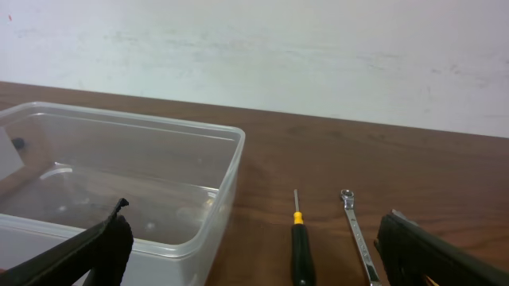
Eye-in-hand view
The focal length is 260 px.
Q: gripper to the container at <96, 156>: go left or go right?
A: left
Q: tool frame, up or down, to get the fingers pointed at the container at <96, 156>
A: down
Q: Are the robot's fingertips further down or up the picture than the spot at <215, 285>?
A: up
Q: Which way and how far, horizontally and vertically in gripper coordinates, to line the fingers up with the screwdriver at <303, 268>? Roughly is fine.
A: right: 5 cm; down: 15 cm
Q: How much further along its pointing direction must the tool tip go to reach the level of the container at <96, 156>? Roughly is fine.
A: 25 cm
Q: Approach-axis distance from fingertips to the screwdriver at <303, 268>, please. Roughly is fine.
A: 11 cm
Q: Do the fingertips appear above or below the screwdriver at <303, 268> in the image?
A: above
